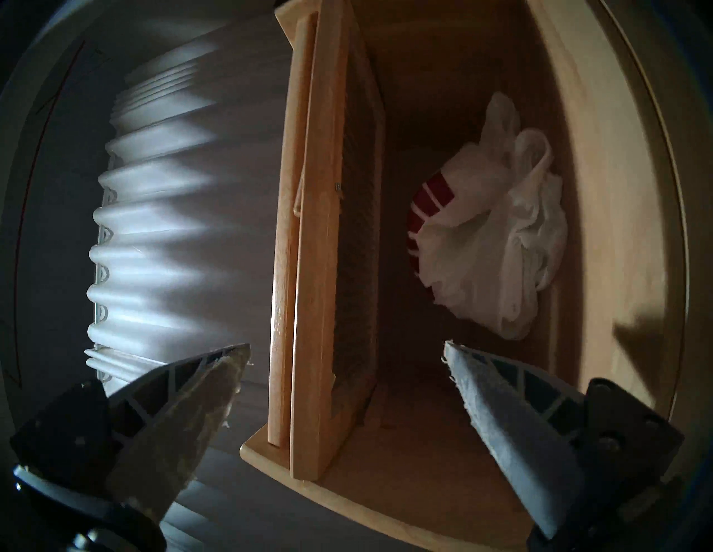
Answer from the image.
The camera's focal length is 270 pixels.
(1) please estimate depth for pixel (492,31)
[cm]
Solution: That's 20.5cm.
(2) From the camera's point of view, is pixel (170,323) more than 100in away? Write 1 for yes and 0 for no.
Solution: 0
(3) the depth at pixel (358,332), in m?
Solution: 0.258m from the camera.
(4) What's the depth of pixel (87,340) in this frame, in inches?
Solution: About 56.4in from the camera.
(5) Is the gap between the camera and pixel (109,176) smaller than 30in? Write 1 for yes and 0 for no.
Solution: 0
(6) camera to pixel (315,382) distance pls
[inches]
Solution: Maybe 6.2in.
